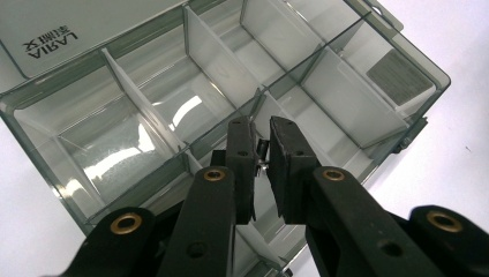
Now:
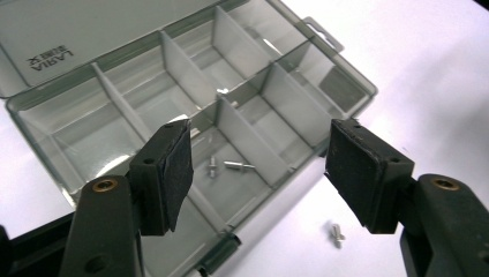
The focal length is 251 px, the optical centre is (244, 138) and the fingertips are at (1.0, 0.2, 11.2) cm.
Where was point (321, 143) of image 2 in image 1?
[370, 143]
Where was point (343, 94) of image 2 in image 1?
[399, 83]
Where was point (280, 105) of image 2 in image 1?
[325, 98]
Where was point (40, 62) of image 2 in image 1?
[39, 48]
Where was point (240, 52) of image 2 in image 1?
[278, 32]
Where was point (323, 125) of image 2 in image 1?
[382, 124]
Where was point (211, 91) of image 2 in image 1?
[249, 82]
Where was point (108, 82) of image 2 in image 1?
[122, 72]
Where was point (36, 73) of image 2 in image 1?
[34, 61]
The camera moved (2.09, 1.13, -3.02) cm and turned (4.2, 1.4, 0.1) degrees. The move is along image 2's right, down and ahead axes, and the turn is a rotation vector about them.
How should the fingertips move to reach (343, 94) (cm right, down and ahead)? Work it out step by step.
Same point in image 1: (399, 83)
Lens distortion: small
Without the rotation = (399, 83) rotated by (-4.2, -1.4, -0.1) degrees = (389, 102)
Shift in x = 389 - 343 = 46 px
Pixels from centre = 389 - 244 = 145 px
Depth = (focal length * move right - pixels from centre * move ahead) / shift = (251 * 2.09 - 145 * (-3.02)) / 46 = (524.59 - (-437.9)) / 46 = 962.49 / 46 = 20.9 cm
Right of the camera = (x - centre x) * depth / focal length = (343 - 244) * 20.9 / 251 = 8.2 cm
Down from the camera = (y - centre y) * depth / focal length = (94 - 138) * 20.9 / 251 = -3.7 cm
Offset = (right, down, depth) - fingertips = (8.2, -3.7, 20.9) - (1.0, 0.2, 11.2) = (7.2, -3.9, 9.7) cm
Is that point where the fingertips would close? no
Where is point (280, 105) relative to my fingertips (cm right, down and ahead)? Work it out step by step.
Same point in image 1: (325, 98)
Lens distortion: small
Without the rotation = (325, 98) rotated by (-4.2, -1.4, -0.1) degrees = (318, 117)
Shift in x = 318 - 280 = 38 px
Pixels from centre = 318 - 244 = 74 px
Depth = (focal length * move right - pixels from centre * move ahead) / shift = (251 * 2.09 - 74 * (-3.02)) / 38 = (524.59 - (-223.48)) / 38 = 748.07 / 38 = 19.7 cm
Right of the camera = (x - centre x) * depth / focal length = (280 - 244) * 19.7 / 251 = 2.8 cm
Down from the camera = (y - centre y) * depth / focal length = (105 - 138) * 19.7 / 251 = -2.6 cm
Offset = (right, down, depth) - fingertips = (2.8, -2.6, 19.7) - (1.0, 0.2, 11.2) = (1.8, -2.8, 8.5) cm
Is that point where the fingertips would close? no
